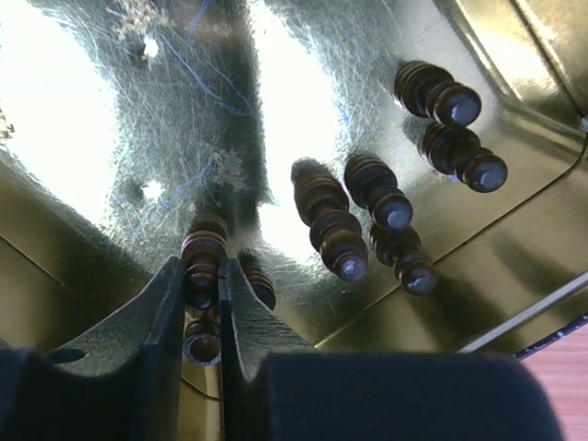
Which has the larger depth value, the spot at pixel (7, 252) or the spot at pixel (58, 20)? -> The spot at pixel (7, 252), by depth.
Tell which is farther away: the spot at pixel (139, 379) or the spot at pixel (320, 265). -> Farther: the spot at pixel (320, 265)
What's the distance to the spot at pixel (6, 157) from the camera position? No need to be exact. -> I'd say 14 centimeters.
